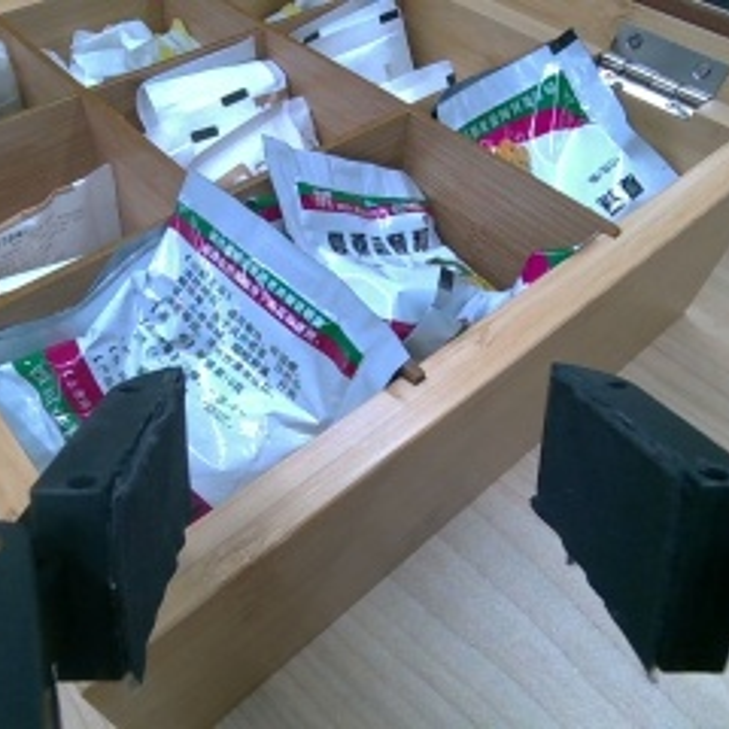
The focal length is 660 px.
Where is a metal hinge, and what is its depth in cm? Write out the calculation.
Pixel: (663, 71)
Endpoints: (611, 52), (712, 93)
Size in pixels = sqrt((712 - 611)^2 + (93 - 52)^2) = 109 px
True size ≈ 3.5 cm
Depth = focal length * true size / size in pixels = 660 * 3.5 / 109 = 21.2 cm
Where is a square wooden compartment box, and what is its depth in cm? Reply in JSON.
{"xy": [311, 536], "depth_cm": 12.0}
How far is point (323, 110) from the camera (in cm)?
22.2
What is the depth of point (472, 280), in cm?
17.3
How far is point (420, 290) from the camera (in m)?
0.160
